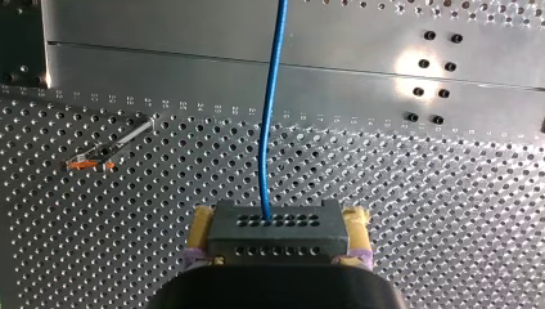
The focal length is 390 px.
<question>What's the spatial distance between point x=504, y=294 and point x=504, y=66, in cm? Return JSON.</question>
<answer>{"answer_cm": 30.7}</answer>
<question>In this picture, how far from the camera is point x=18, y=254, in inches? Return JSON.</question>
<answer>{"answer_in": 19.7}</answer>
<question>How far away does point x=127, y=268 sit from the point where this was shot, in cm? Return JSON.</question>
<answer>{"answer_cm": 51.0}</answer>
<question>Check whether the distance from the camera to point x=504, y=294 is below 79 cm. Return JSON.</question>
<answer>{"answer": true}</answer>
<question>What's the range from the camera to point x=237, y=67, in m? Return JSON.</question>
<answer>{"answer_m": 0.433}</answer>
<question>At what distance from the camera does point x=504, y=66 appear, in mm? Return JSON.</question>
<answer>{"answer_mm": 436}</answer>
